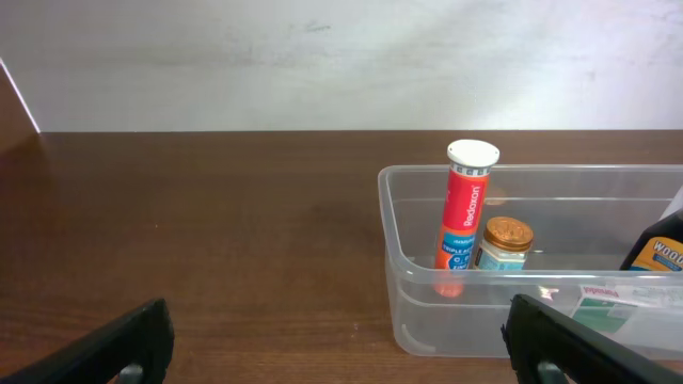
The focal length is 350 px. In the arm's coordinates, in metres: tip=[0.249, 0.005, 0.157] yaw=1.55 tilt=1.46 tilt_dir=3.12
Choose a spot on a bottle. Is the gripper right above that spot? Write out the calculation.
Bottle: at (655, 255)
Going straight down, the gripper lands: below the image
Gap right in the image ≈ 0.255 m
Gap up in the image ≈ 0.145 m
Image right, in the arm's axes = (cos(yaw), sin(yaw)) = (cos(1.55), sin(1.55)) = (0.021, 1.000)
Image up, in the arm's axes = (-sin(yaw), cos(yaw)) = (-1.000, 0.021)
Move = gap right × image right + gap up × image up = 0.255 × (0.021, 1.000) + 0.145 × (-1.000, 0.021) = (-0.140, 0.258) m
Target = tip + move = (0.249, 0.005) + (-0.140, 0.258) = (0.109, 0.263) m
Distance to move = √((-0.140)² + 0.258²) = 0.294 m
Lined up (within 0.02 m)? 0.294 ≥ 0.02, so no
